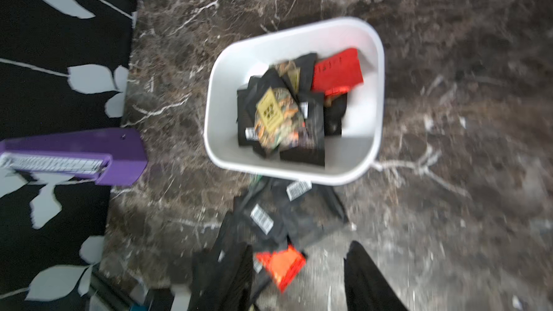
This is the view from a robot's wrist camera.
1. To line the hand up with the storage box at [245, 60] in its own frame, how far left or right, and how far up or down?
left: 0.079 m, then up: 0.033 m
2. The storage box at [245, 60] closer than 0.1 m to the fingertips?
no
